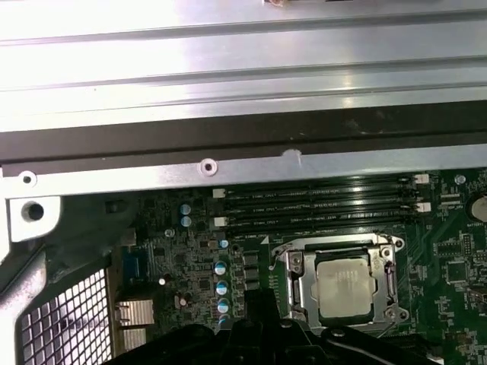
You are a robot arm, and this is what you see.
1. Along the viewing direction, how far away is the cpu?
Options: 0.105 m | 0.224 m
0.224 m
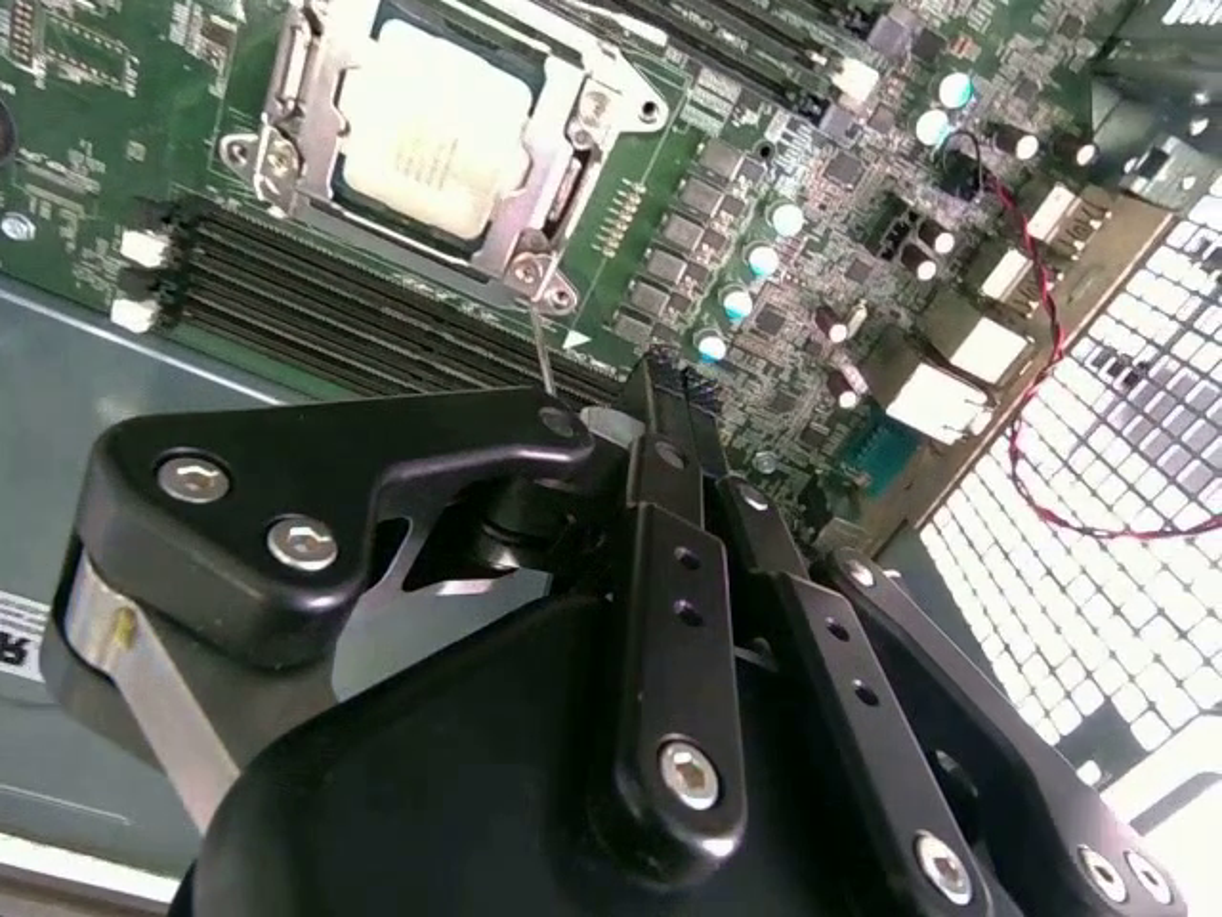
2. Along the viewing direction, how far away is the cpu?
Options: 0.289 m | 0.189 m | 0.442 m
0.189 m
